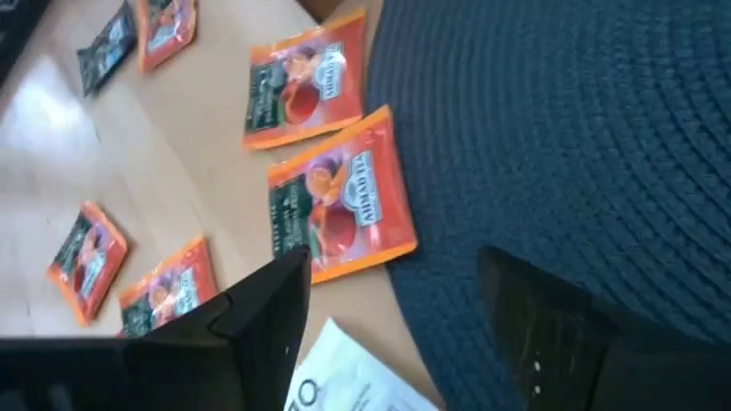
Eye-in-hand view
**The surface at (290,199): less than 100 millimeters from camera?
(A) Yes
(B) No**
B

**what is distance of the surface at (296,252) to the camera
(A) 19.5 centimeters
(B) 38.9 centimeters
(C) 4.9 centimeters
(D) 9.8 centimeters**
D

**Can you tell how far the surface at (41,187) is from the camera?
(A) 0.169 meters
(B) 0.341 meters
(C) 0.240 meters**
B

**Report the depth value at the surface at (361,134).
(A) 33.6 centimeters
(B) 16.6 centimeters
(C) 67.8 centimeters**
B

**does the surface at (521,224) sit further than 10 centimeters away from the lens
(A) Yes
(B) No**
A

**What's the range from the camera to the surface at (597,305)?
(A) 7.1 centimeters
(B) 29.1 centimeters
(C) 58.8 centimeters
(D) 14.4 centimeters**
A

